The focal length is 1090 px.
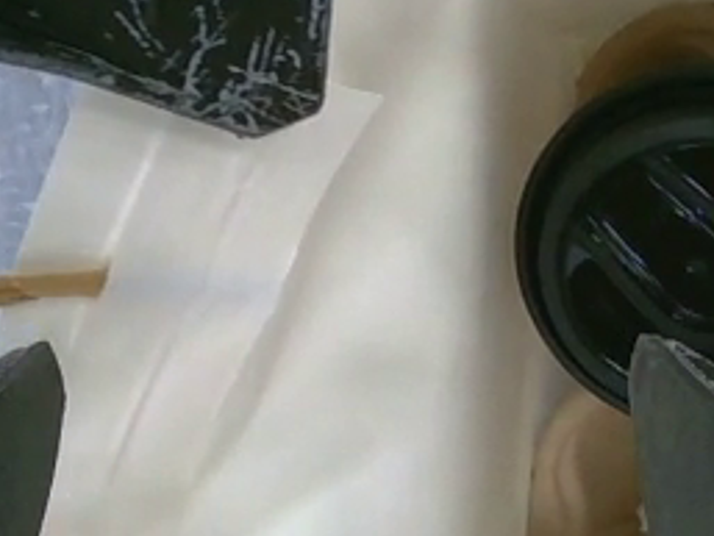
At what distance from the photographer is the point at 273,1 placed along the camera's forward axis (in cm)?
13.2

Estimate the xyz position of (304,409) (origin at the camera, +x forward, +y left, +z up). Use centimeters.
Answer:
(22.2, 1.1, -2.9)

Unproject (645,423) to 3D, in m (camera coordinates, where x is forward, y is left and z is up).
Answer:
(0.143, -0.038, -0.020)

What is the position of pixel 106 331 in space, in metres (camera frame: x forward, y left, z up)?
(0.164, 0.038, -0.010)

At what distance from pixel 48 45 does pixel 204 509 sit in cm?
11.3

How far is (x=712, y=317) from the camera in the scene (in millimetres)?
245

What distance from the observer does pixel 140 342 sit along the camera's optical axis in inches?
6.66

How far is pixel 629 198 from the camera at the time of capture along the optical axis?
0.252 metres

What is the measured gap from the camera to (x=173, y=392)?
0.588 feet

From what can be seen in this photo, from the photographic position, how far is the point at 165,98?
0.133 meters

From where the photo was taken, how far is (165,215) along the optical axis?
160mm

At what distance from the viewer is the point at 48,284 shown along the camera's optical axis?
0.514 ft

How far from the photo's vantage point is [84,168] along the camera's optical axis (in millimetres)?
154

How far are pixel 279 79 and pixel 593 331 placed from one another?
14.1 centimetres

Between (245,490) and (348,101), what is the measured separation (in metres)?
0.078
